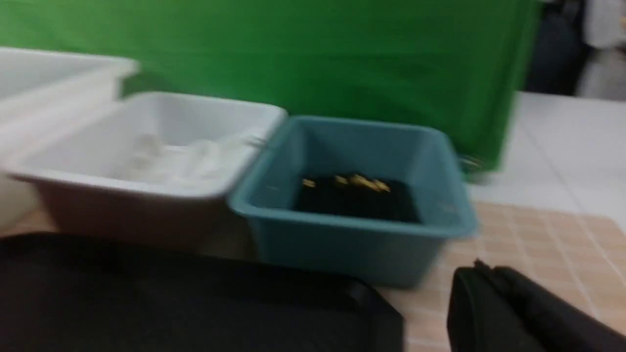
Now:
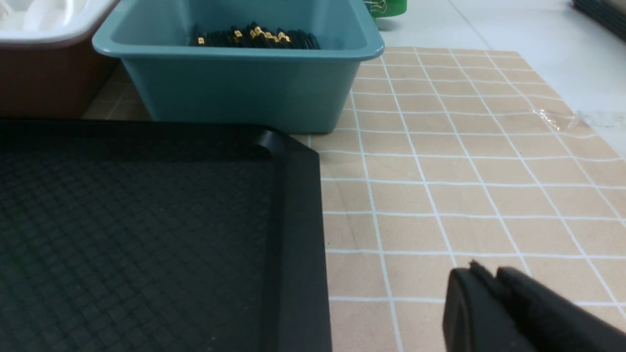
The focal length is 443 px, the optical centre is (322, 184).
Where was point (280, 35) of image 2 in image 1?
[381, 186]
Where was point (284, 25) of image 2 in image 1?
[384, 175]
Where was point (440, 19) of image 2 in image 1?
[532, 174]
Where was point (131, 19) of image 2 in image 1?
[260, 177]
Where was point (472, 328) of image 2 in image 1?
on the gripper
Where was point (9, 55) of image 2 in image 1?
[164, 203]
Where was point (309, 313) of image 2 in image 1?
out of view
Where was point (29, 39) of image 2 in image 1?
[183, 194]
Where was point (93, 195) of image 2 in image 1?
[207, 329]
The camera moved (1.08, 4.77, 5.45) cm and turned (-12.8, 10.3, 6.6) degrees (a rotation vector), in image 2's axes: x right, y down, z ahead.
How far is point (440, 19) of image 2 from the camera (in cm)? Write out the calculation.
Match in image 1: (532, 174)
Lens distortion: small
Corrected for the turn = (532, 174) rotated by (12.8, -10.3, -6.6) degrees = (439, 58)
Parallax in y = 58 - 19 = 39 px
Pixels from centre = 58 - 184 = -126 px
Depth = (focal length × move down - pixels from centre × move ahead) / parallax = (443 × 4.77 - (-126) × 5.45) / 39 = (2113.11 - (-686.7)) / 39 = 2799.81 / 39 = 71.8 cm
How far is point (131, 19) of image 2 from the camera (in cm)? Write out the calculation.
Match in image 1: (260, 177)
Lens distortion: small
Corrected for the turn = (260, 177) rotated by (12.8, -10.3, -6.6) degrees = (166, 86)
Parallax in y = 86 - 19 = 67 px
Pixels from centre = 86 - 184 = -98 px
Depth = (focal length × move down - pixels from centre × move ahead) / parallax = (443 × 4.77 - (-98) × 5.45) / 67 = (2113.11 - (-534.1)) / 67 = 2647.21 / 67 = 39.5 cm
